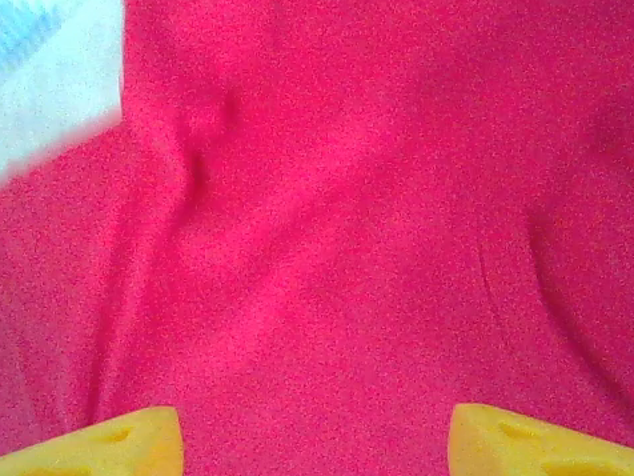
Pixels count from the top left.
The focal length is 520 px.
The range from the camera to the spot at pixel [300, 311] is 266 mm.
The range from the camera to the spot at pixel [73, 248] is 378 mm.
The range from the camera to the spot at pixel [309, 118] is 250 mm.
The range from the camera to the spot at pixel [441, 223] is 220 mm.
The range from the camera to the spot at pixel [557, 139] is 191 mm.
